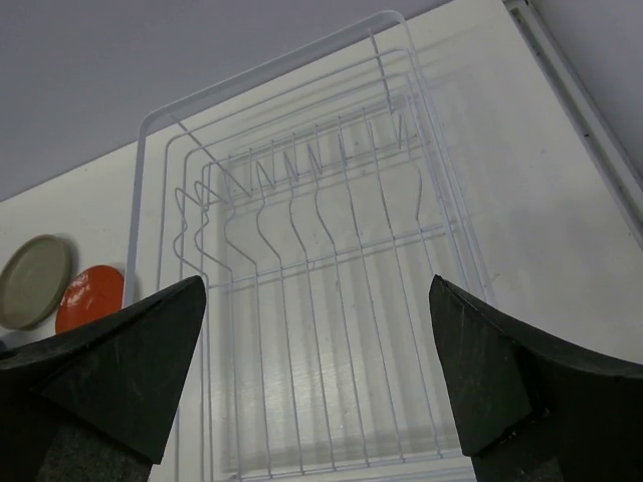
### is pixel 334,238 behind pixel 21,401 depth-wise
yep

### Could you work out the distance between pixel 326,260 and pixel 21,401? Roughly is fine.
Best guess: 37 cm.

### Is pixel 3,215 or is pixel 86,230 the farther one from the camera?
Pixel 3,215, it's more distant.

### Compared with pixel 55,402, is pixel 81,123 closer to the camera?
nope

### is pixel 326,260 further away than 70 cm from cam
nope

